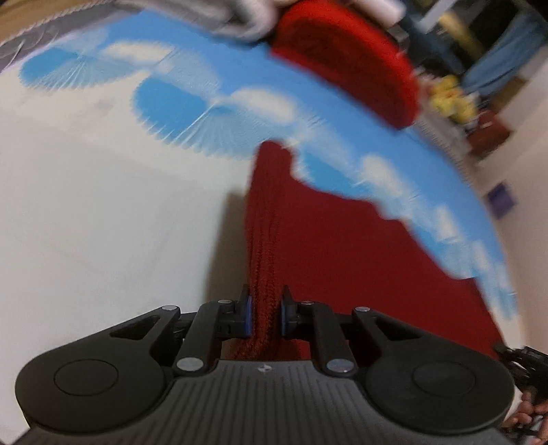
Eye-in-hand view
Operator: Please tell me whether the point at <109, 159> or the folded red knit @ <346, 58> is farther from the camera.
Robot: Looks like the folded red knit @ <346, 58>.
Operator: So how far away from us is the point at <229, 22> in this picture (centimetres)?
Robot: 52.8 centimetres from the camera.
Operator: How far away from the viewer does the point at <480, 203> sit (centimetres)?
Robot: It's 103.1 centimetres away.
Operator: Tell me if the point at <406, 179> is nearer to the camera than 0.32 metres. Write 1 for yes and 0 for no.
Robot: 0
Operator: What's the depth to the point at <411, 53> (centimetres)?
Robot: The point at <411, 53> sits about 68.2 centimetres away.
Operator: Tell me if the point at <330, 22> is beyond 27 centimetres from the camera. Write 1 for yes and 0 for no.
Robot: 1
